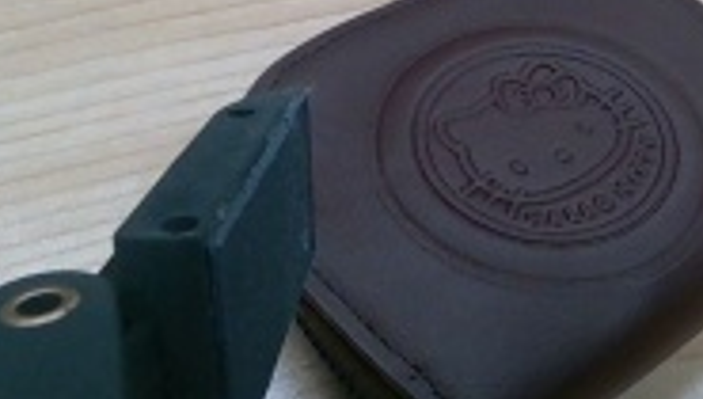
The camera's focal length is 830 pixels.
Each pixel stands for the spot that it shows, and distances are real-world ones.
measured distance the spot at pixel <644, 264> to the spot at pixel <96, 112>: 121 millimeters.
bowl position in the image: Not visible.
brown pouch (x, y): <526, 199>
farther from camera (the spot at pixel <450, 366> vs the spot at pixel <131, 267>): The spot at pixel <450, 366>.
